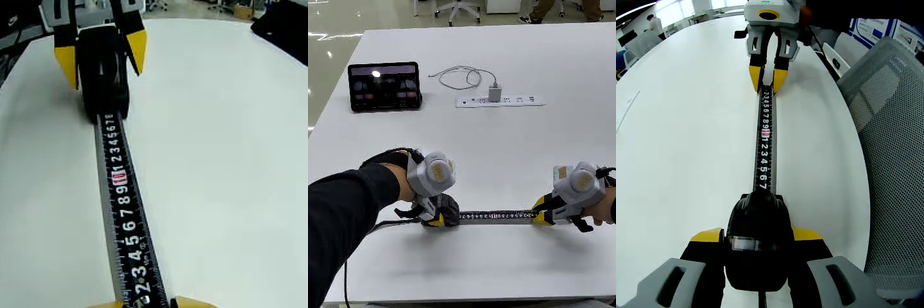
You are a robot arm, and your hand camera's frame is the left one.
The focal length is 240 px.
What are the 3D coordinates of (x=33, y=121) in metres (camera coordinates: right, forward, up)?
(-0.133, 0.244, 0.040)

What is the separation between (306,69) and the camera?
1.283 ft

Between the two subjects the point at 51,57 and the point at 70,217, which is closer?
the point at 70,217

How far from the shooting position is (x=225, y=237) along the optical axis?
5.88 inches

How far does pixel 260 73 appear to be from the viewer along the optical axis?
1.109 ft

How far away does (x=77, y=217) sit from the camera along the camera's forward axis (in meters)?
0.159

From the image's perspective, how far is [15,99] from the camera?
28.4cm

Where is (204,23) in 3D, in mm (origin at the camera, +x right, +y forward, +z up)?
(134, 558, 349)

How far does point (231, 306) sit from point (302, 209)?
101 millimetres

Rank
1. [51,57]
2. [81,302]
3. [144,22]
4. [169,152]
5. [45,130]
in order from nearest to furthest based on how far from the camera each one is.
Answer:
[81,302] → [169,152] → [45,130] → [51,57] → [144,22]

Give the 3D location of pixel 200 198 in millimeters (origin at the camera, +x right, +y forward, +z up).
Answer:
(34, 172, -32)

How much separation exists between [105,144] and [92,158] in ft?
0.052

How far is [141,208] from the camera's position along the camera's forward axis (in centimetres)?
15.5

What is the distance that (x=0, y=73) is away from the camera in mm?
1225

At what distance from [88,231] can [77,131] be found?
0.112m

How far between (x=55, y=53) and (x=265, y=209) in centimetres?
23.0

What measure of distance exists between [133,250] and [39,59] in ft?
1.332

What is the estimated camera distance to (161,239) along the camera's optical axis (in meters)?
0.148

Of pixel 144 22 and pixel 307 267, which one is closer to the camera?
pixel 307 267

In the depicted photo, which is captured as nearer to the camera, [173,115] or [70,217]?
[70,217]

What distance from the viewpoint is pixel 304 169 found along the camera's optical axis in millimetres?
196

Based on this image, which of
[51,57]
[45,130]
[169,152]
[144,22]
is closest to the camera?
[169,152]

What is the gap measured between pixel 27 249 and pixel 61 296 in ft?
0.140
